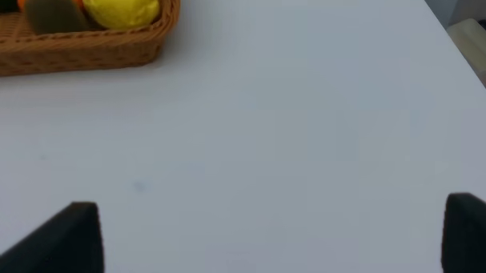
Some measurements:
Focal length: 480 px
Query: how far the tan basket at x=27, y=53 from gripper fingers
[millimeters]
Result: 440
